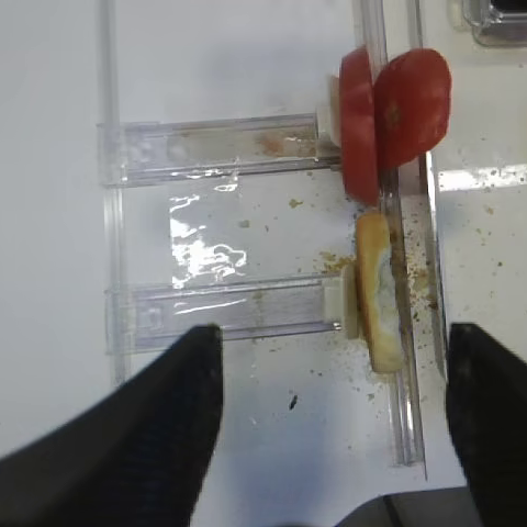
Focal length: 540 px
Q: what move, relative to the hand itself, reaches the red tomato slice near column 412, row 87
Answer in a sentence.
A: Move 4.2 cm to the right, 4.1 cm up and 18.5 cm forward.
